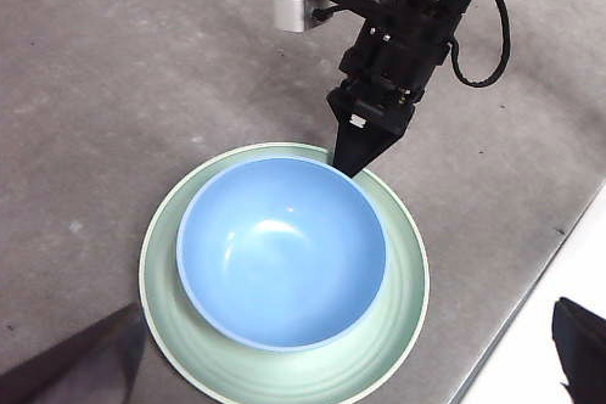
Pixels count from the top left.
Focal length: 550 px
left or right from the gripper to the blue bowl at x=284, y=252 = left
in-plane offset from the gripper's centerline to the green plate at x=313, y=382 (cm) = left by 2.6, down by 18.2
